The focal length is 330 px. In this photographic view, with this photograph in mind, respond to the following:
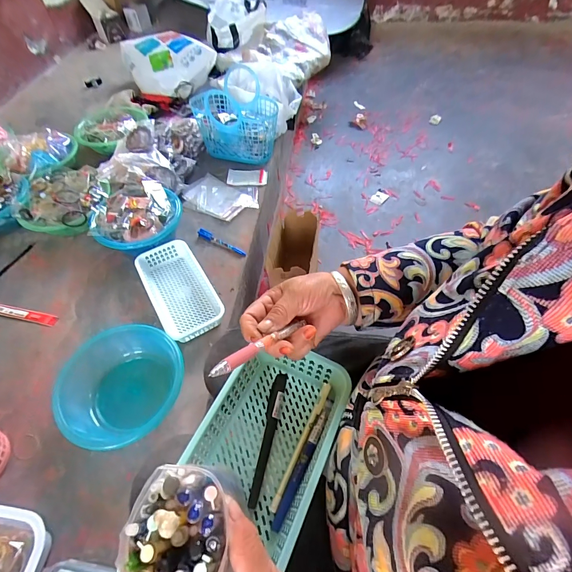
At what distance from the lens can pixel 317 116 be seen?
168.6cm

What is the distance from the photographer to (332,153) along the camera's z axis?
147.7 centimetres

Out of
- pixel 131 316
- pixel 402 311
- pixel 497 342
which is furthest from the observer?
pixel 131 316

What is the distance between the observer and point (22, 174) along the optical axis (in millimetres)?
1005

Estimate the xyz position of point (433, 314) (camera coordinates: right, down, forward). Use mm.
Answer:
(113, 22, 255)

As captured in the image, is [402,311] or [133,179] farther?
[133,179]

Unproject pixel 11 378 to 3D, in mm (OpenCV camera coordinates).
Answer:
(-571, 192, 693)

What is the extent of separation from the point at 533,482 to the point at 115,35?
262.0cm

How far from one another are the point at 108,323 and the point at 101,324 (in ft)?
0.05

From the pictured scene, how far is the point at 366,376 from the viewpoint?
0.35m

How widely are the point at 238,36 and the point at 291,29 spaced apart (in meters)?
0.26

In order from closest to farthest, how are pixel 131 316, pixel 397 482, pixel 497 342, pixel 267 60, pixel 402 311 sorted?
pixel 497 342 → pixel 397 482 → pixel 402 311 → pixel 131 316 → pixel 267 60

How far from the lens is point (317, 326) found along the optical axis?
35.7 centimetres

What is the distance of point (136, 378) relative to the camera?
67.8cm

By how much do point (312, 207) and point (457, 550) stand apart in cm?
119.2

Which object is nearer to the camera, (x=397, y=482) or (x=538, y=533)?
(x=538, y=533)

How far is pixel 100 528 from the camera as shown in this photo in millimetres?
555

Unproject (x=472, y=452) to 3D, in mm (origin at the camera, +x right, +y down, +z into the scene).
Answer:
(74, 66, 132)

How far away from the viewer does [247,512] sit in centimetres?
34.1

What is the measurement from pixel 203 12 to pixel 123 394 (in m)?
2.53

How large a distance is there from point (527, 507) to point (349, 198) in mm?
1256

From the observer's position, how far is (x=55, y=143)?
3.505 feet

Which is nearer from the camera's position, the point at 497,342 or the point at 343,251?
the point at 497,342
